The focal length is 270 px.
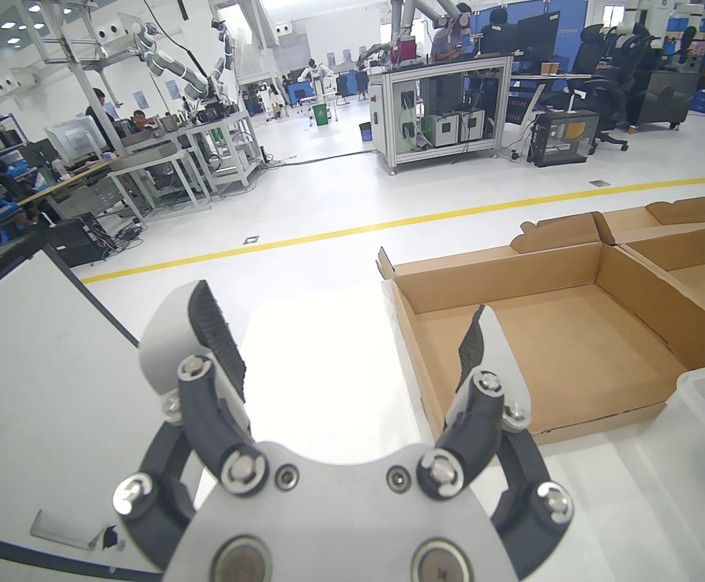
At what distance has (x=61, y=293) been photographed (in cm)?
39.9

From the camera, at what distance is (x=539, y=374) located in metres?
0.30

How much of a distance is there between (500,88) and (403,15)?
1.18 metres

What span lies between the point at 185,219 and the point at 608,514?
3.58m

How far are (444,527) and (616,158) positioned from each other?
3.72 m

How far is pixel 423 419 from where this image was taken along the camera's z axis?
296 millimetres

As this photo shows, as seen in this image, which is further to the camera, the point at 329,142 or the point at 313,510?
the point at 329,142

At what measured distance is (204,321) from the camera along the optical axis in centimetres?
10.0

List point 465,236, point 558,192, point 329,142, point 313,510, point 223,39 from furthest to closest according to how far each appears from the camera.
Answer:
point 329,142 → point 223,39 → point 558,192 → point 465,236 → point 313,510

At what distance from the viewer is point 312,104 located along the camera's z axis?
5.84 meters

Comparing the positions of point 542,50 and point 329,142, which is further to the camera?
point 329,142

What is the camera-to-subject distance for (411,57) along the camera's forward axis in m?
2.45

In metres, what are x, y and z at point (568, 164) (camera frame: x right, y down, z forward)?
(2.134, -1.238, 2.365)

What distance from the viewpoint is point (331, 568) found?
43 millimetres

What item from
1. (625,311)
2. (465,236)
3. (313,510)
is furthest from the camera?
(465,236)

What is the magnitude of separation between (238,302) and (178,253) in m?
1.16

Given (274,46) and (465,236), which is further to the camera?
(274,46)

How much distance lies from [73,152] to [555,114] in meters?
5.04

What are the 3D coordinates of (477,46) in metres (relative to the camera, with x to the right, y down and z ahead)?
(1.348, -2.503, 2.470)

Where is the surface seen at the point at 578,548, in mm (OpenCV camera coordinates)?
(186, 201, 180)

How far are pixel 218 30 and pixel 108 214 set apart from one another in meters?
2.98

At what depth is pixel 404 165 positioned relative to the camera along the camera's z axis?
297.6 centimetres

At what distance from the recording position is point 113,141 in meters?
3.05
